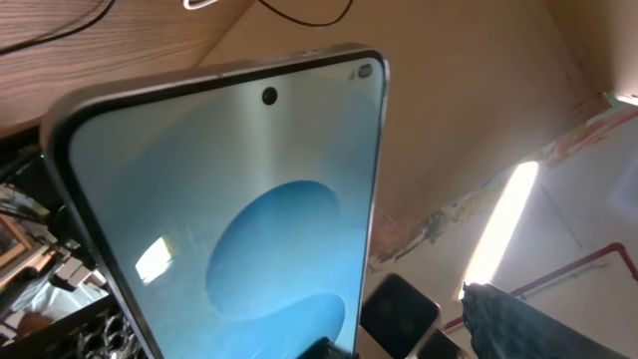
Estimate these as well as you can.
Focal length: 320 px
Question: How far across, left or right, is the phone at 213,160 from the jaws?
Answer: Approximately 19 mm to the left.

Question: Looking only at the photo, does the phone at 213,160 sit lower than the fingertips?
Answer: No.

